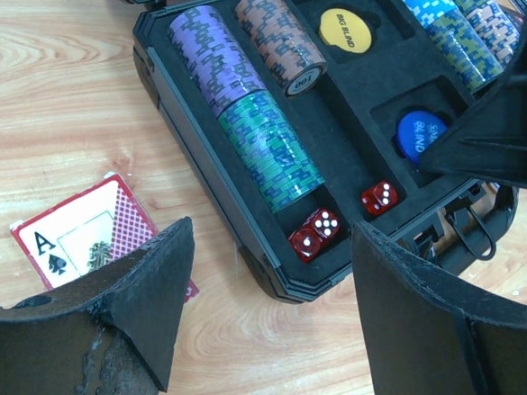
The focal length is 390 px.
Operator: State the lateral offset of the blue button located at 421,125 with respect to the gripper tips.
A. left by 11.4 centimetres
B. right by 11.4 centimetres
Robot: B
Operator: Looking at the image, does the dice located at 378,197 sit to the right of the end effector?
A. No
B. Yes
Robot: B
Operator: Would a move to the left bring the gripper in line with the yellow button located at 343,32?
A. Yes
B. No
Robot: B
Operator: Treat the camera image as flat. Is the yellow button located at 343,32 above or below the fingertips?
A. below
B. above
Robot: B
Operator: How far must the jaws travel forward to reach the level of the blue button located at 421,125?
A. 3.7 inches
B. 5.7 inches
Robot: B
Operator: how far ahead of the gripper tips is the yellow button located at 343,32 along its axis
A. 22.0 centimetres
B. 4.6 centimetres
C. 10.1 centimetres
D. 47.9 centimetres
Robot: A
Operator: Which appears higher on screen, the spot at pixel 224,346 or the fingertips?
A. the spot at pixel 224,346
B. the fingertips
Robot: B
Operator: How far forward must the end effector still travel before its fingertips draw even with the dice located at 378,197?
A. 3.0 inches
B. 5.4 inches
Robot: A
